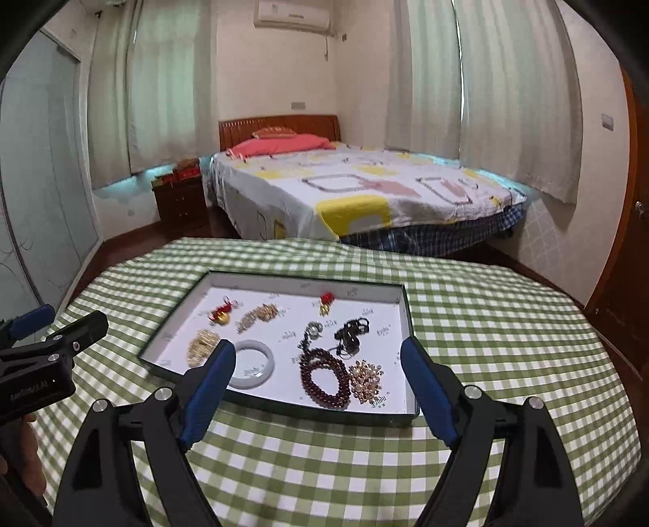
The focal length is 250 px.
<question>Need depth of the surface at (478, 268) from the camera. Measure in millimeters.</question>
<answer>484</answer>
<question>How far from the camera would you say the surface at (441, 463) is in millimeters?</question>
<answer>167</answer>
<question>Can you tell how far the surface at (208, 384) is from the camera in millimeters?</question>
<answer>85</answer>
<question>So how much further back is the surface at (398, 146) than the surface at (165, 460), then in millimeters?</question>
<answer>1793</answer>
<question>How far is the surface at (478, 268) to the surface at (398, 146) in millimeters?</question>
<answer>1784</answer>
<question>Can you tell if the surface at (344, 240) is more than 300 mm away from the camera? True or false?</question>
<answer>True</answer>
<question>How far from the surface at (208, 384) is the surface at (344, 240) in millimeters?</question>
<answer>569</answer>
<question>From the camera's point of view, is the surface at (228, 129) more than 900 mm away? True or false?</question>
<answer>True</answer>
